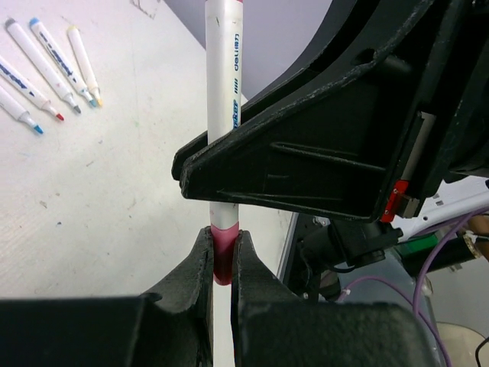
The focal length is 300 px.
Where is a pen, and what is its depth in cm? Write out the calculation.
Pixel: (44, 37)
Opposite edges: (31, 19), (94, 107)
Size in the image = sqrt((94 - 31)^2 + (107 - 19)^2) = 108 px
Physical size: about 11.3 cm
Depth = focal length * physical size / size in the image = 300 * 11.3 / 108 = 31.4 cm
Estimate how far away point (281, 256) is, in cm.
46.2
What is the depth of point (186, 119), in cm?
44.7
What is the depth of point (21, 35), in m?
0.302
